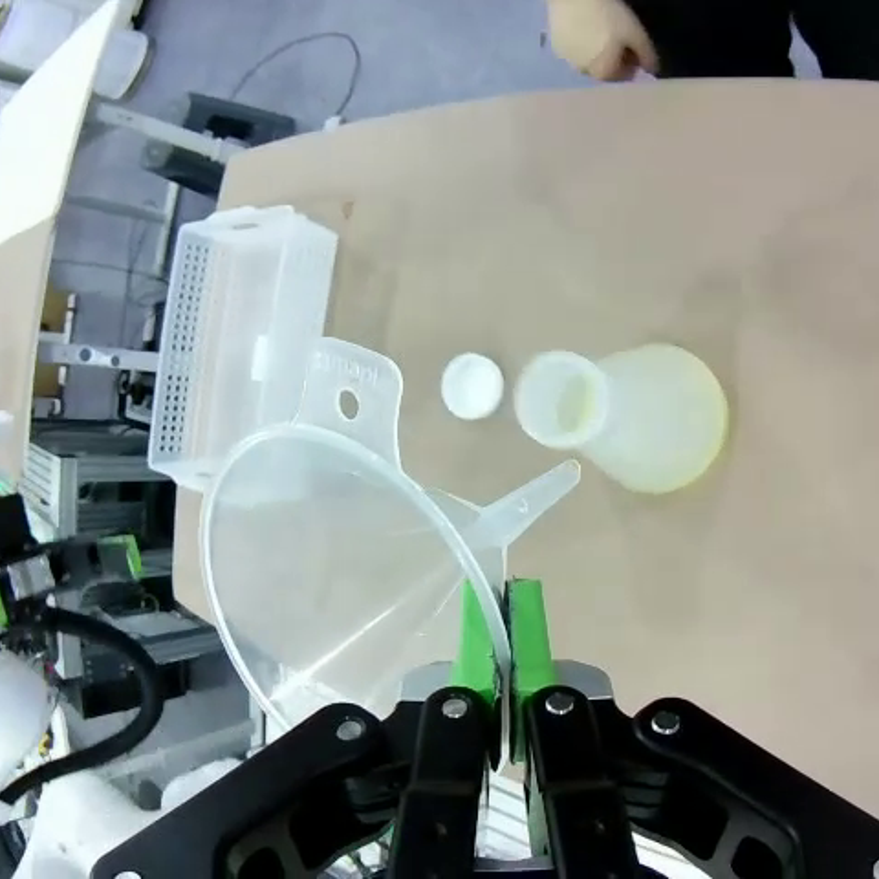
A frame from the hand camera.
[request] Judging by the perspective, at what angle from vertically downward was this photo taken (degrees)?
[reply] 37
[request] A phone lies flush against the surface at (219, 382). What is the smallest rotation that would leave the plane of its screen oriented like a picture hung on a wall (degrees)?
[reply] 80
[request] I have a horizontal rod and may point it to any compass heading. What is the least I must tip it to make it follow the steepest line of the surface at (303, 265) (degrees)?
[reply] 85
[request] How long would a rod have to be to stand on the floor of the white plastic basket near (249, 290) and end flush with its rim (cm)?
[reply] 7.2
